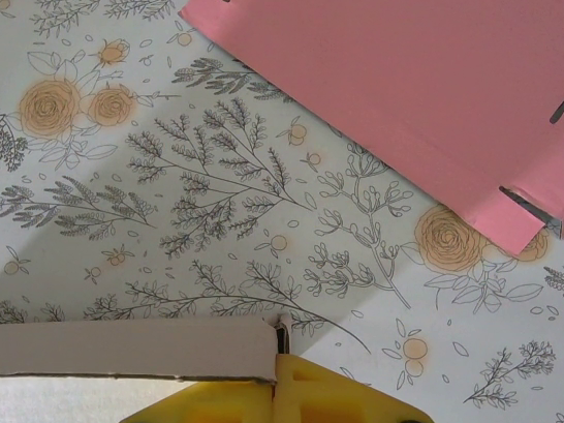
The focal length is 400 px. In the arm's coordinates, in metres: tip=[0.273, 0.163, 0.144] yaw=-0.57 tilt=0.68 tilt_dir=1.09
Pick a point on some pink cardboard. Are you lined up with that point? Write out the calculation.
Pink cardboard: at (446, 74)
Going straight down, the gripper lands at: (287, 346)
Gap right in the image ≈ 0.095 m
Gap up in the image ≈ 0.148 m
Image right, in the arm's axes = (cos(yaw), sin(yaw)) = (cos(-0.57), sin(-0.57)) = (0.842, -0.540)
Image up, in the arm's axes = (-sin(yaw), cos(yaw)) = (0.540, 0.842)
Move = gap right × image right + gap up × image up = 0.095 × (0.842, -0.540) + 0.148 × (0.540, 0.842) = (0.160, 0.073) m
Target = tip + move = (0.273, 0.163) + (0.160, 0.073) = (0.433, 0.236) m
Distance to move = √(0.160² + 0.073²) = 0.176 m
Lined up (within 0.02 m)? 0.176 ≥ 0.02, so no
